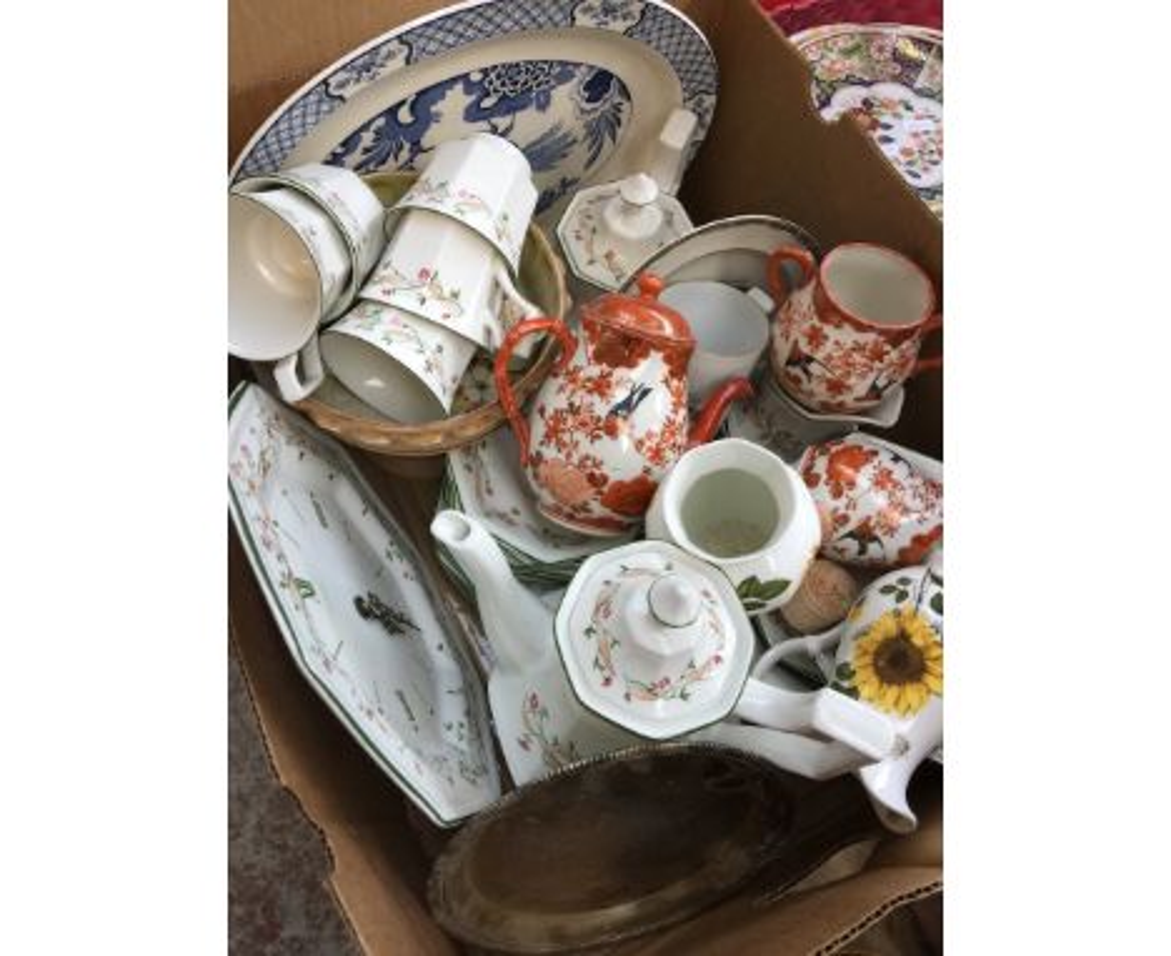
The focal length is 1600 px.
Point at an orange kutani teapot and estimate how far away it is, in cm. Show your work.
Location: (609, 409)
Endpoints: (566, 526), (659, 279)
Apparent size = √((659 − 566)² + (526 − 279)²) = 264 px
Real size ≈ 14.3 cm
Depth = focal length × real size / apparent size = 1600 × 14.3 / 264 = 86.7 cm
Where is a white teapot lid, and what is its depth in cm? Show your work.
Location: (654, 639)
Endpoints: (581, 566), (729, 711)
Apparent size = √((729 − 581)² + (711 − 566)²) = 207 px
Real size ≈ 10.0 cm
Depth = focal length × real size / apparent size = 1600 × 10.0 / 207 = 77.3 cm
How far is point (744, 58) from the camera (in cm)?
101.3
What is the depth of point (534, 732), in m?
0.84
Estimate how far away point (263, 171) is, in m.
0.89
